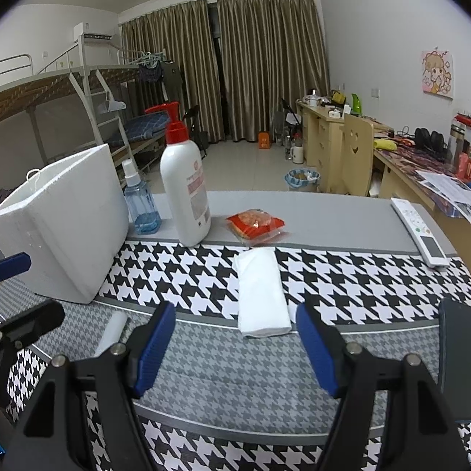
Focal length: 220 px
Any idea how wide the folded white cloth at column 262, row 294 is? (in millimeters) Format: JSON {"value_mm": 48}
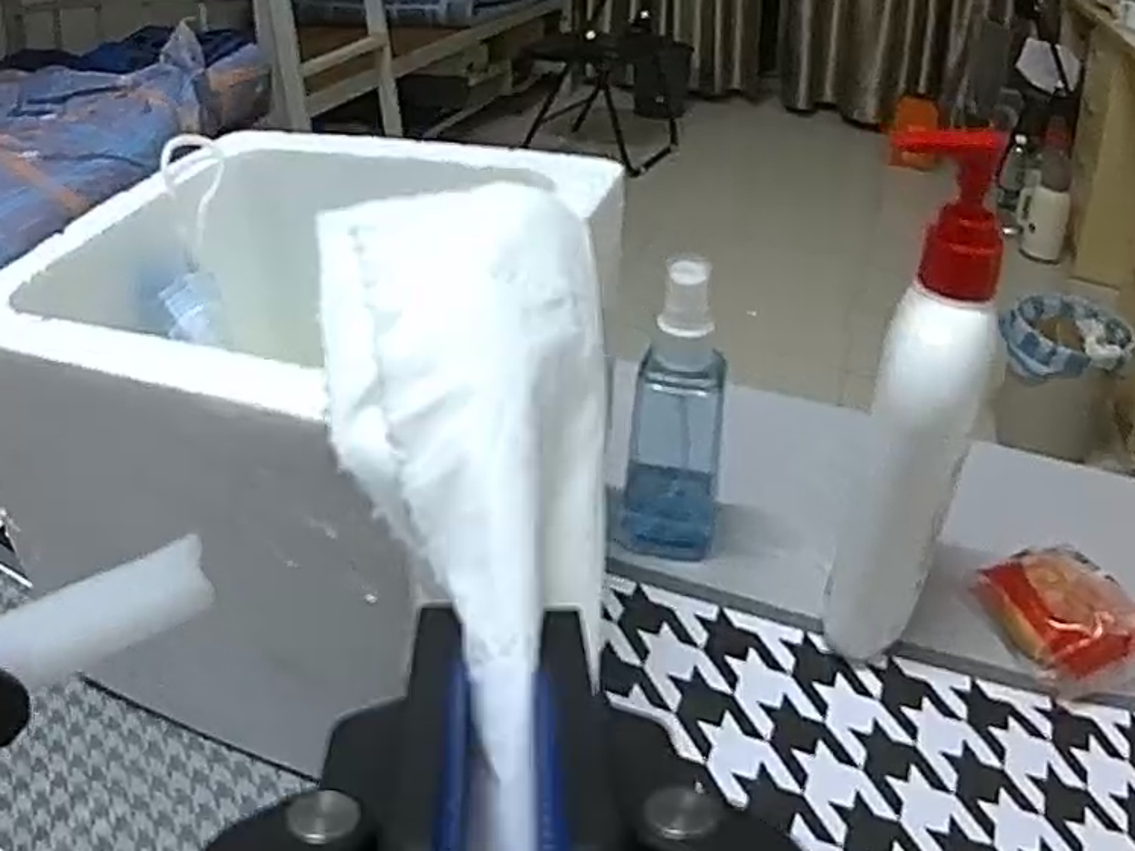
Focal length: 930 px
Any idea how wide the blue spray bottle at column 675, row 423 is? (in millimeters) Format: JSON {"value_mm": 36}
